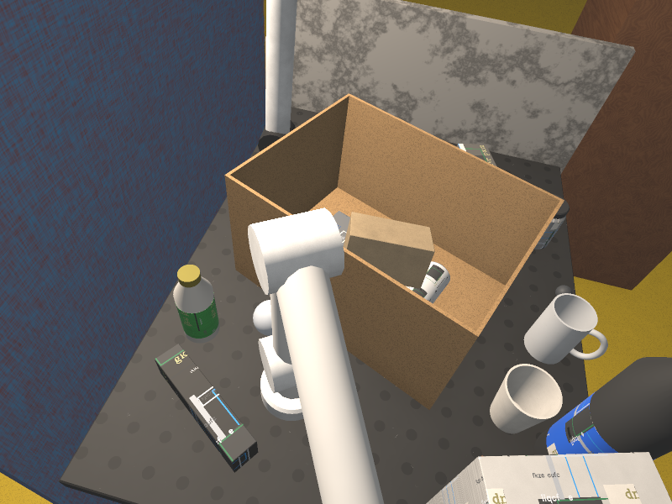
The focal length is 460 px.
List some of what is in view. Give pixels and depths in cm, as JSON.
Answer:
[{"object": "mug", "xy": [561, 337], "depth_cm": 70.0}, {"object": "bottle", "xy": [196, 305], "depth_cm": 64.5}, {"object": "cup", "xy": [527, 396], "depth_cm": 68.3}, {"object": "box", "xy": [391, 247], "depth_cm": 71.7}]

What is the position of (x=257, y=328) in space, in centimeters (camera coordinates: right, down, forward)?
(-12.2, 11.9, 71.7)

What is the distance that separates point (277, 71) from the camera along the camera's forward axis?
2.585 feet

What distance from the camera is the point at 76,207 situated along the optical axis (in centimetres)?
56.2

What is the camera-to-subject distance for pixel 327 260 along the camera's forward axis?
17.13 inches

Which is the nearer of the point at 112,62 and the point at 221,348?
the point at 112,62

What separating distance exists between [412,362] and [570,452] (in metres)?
0.221

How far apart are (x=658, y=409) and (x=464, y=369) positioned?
30.4 centimetres

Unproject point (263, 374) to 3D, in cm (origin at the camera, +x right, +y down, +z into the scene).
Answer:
(-10.5, 17.6, 66.5)

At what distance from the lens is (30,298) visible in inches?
20.61

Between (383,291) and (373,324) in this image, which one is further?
(373,324)

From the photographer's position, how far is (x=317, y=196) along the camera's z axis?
0.921 metres

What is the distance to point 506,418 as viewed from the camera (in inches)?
25.38

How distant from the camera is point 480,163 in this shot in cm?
73.2

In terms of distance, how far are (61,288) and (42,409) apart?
163mm

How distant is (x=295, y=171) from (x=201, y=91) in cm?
22.2

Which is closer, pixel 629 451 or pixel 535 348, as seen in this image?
pixel 629 451

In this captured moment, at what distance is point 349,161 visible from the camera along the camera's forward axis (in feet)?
2.993
